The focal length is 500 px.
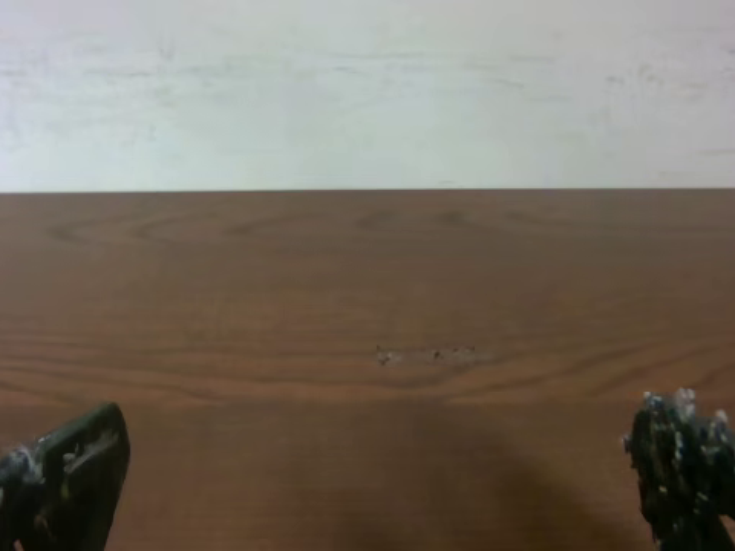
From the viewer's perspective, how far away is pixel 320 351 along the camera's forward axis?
0.368 meters

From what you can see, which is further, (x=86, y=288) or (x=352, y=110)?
(x=352, y=110)

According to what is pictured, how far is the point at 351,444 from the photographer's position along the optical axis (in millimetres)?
297

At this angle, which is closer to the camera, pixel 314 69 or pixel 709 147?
pixel 314 69

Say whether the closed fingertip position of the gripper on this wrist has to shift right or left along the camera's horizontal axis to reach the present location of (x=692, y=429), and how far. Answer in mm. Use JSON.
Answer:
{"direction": "right", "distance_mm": 52}

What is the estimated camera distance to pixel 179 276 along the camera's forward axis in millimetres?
455

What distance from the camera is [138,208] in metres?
0.575

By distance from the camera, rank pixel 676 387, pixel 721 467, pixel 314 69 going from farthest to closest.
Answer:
pixel 314 69 > pixel 676 387 > pixel 721 467

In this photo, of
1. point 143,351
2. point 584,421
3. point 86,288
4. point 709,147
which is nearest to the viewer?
point 584,421

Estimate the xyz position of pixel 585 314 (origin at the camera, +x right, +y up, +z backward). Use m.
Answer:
(0.178, -0.032, -0.402)

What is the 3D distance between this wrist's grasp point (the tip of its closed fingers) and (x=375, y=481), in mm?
197

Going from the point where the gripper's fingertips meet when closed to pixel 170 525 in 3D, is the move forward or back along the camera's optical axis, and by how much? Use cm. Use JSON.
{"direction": "forward", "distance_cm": 15.9}

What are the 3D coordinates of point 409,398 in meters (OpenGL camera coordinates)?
(0.028, -0.081, -0.327)

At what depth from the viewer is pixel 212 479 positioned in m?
0.277

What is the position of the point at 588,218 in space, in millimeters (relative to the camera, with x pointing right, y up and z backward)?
(248, 64, -552)

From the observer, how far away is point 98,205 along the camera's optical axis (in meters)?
0.584

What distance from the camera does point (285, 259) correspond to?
47.7 centimetres

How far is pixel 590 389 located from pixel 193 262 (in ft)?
1.175

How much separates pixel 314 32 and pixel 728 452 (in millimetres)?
539

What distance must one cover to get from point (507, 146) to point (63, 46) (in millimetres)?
500

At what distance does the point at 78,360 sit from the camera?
360mm

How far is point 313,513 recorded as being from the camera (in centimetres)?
26.0

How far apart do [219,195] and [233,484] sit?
0.412m

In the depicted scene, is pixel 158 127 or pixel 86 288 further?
pixel 158 127

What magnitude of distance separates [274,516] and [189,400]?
0.350 feet

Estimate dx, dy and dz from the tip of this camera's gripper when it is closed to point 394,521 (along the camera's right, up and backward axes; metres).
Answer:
(0.013, -0.092, -0.161)

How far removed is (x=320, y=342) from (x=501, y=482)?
163mm
